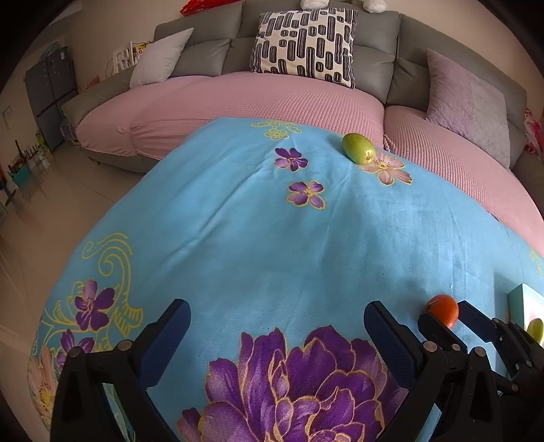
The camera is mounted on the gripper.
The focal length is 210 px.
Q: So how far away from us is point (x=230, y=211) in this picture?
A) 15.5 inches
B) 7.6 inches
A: B
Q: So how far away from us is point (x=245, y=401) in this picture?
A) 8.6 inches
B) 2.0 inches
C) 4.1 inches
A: C
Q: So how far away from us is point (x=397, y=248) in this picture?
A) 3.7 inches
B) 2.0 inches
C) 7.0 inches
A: C
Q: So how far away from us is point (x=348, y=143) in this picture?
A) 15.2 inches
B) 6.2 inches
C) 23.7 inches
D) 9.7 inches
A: D
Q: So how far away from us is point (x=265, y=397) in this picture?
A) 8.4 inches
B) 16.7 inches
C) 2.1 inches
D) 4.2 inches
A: D
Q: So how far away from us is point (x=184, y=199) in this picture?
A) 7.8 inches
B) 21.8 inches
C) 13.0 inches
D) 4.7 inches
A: A
